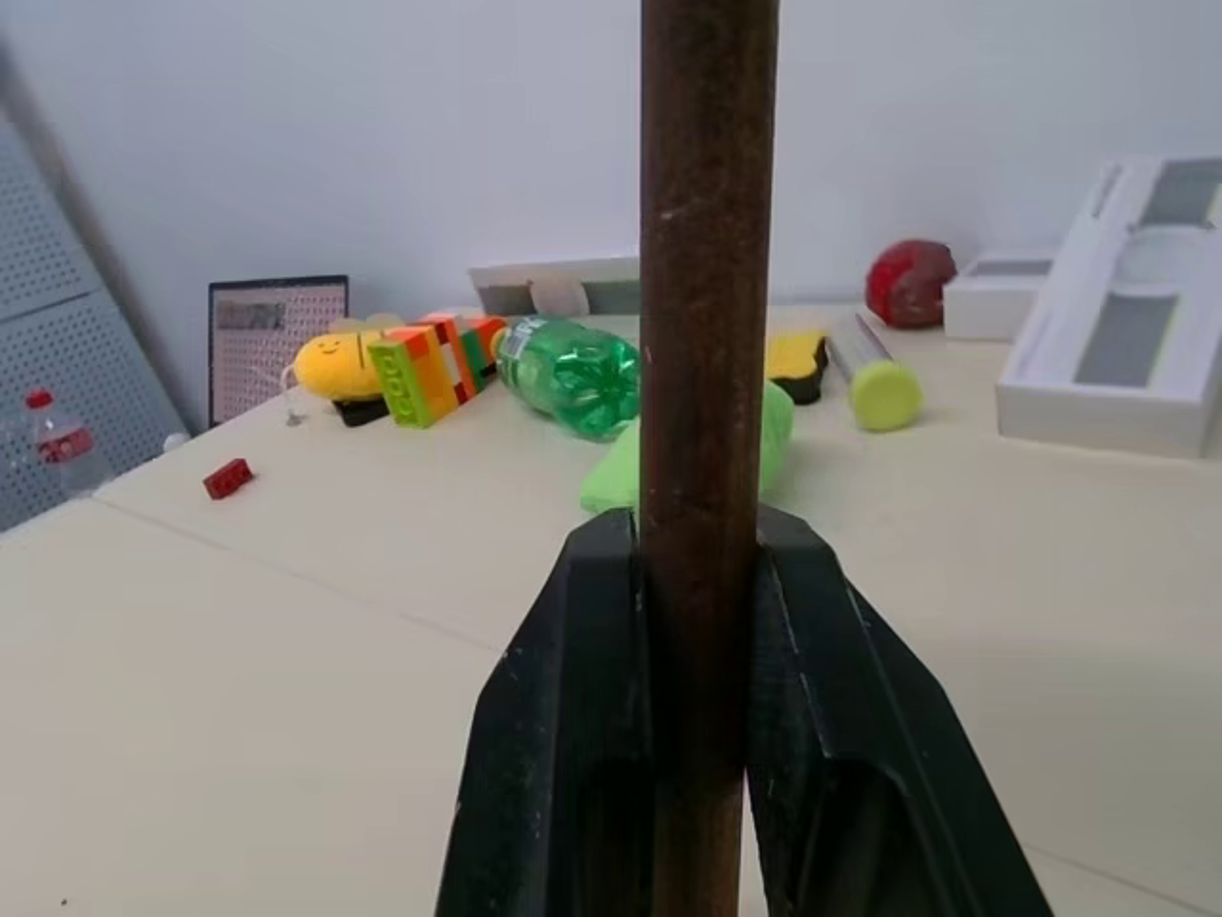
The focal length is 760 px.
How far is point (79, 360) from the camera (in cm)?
122.3
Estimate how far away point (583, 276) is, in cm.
60.3
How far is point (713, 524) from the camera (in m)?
0.074
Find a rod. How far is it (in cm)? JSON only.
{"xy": [707, 289], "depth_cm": 7.0}
